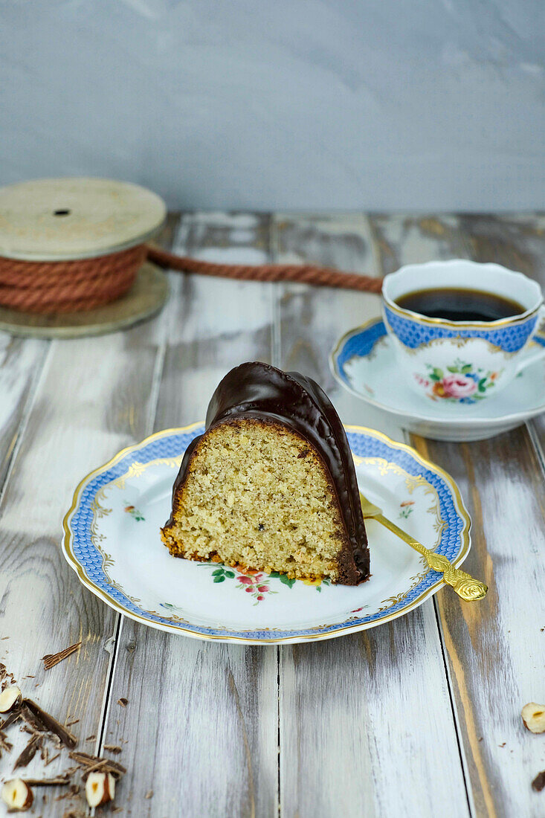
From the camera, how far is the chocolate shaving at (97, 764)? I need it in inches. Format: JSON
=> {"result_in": 20.1}
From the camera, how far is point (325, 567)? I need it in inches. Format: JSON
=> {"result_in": 23.2}
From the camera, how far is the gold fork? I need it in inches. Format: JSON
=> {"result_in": 22.6}
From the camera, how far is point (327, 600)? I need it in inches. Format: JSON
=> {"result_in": 22.7}
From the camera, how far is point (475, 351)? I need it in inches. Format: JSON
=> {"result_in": 27.3}
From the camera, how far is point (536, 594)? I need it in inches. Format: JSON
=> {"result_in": 23.6}
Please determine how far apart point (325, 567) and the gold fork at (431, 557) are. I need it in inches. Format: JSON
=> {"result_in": 2.1}
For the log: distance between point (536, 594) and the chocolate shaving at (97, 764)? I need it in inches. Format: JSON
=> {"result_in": 9.0}
